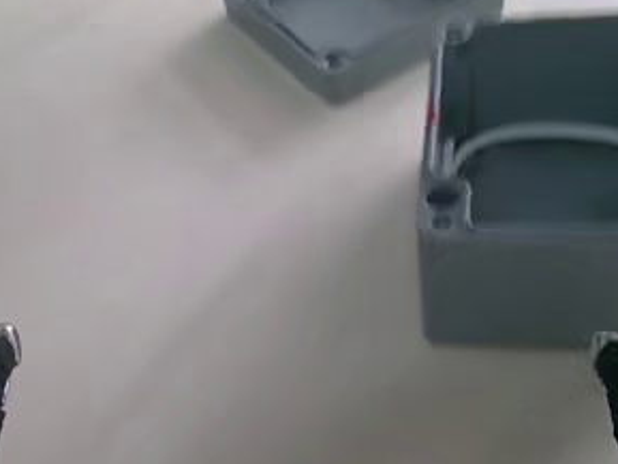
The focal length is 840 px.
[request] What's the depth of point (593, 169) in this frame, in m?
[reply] 0.239 metres
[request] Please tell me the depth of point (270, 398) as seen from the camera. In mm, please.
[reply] 204 millimetres
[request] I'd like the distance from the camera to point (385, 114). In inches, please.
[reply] 10.6 inches
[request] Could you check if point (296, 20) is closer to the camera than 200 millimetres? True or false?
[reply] false
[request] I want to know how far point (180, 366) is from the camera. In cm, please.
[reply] 21.4 centimetres
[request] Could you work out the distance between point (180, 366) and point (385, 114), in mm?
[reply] 106 millimetres
